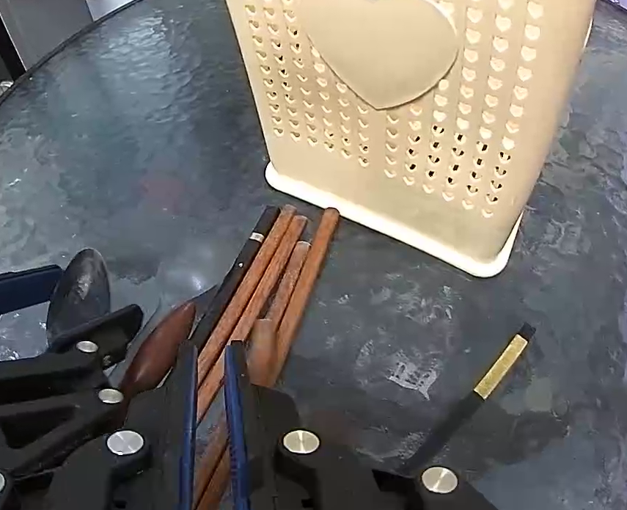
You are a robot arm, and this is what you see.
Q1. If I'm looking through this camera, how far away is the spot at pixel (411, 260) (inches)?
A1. 8.2 in

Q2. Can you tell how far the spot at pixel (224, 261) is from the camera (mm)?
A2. 214 mm

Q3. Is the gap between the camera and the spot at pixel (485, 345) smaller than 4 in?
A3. no

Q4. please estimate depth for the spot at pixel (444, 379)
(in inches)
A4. 6.9 in

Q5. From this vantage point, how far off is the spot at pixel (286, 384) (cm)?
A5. 17.7 cm

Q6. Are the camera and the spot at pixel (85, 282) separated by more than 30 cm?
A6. no

